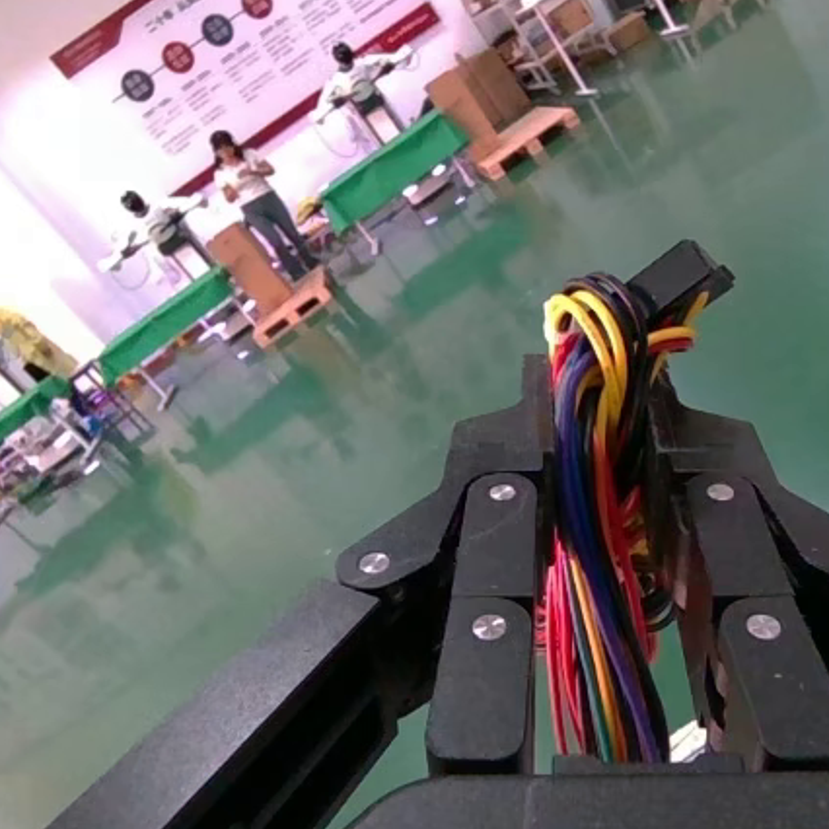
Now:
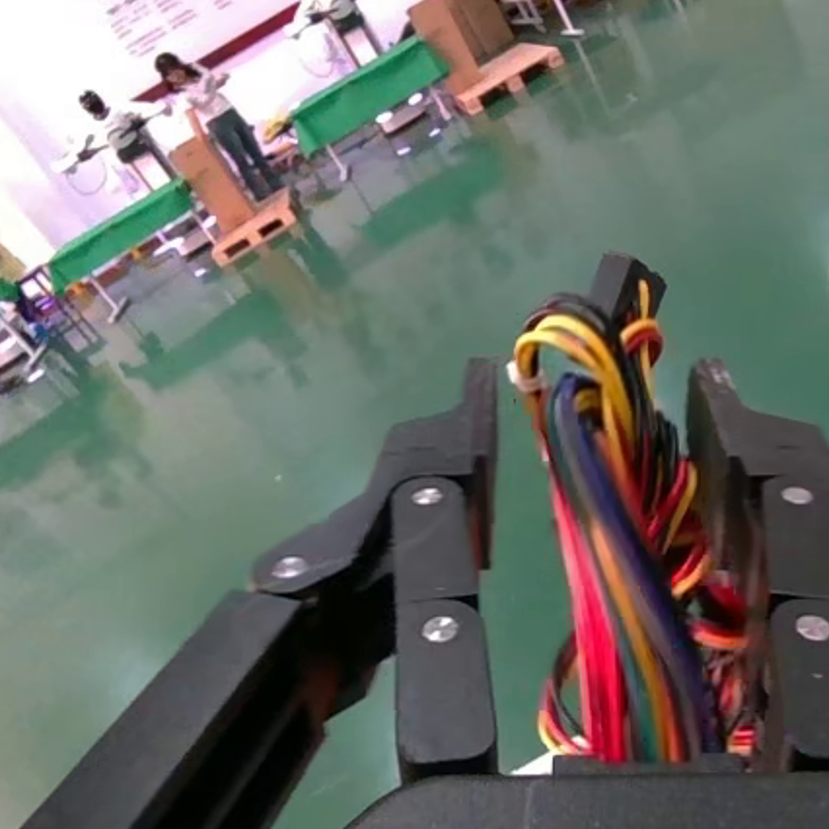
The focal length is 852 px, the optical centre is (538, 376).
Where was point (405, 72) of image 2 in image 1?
[427, 146]
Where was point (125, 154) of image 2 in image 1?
[166, 248]
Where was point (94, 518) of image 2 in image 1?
[153, 604]
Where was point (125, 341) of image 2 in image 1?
[175, 427]
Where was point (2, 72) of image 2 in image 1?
[48, 181]
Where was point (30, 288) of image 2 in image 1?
[82, 383]
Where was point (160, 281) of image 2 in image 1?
[205, 366]
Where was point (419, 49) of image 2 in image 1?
[439, 122]
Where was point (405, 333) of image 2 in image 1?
[444, 399]
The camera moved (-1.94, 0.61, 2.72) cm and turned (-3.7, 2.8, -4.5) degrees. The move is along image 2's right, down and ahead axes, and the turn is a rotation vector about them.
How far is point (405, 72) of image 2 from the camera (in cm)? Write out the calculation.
Same point in image 1: (427, 146)
Lens distortion: small
With the camera's turn undone = (427, 146) rotated by (3.7, -2.8, 4.5) degrees = (403, 74)
Shift in x = 403 - 405 = -2 px, too small to triangulate
Depth by eye ~ 591.8 cm
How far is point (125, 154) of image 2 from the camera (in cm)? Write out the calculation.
Same point in image 1: (166, 248)
Lens distortion: small
With the camera's turn undone = (166, 248) rotated by (3.7, -2.8, 4.5) degrees = (124, 156)
Shift in y = 156 - 154 = 2 px, too small to triangulate
Depth by eye ~ 580.0 cm
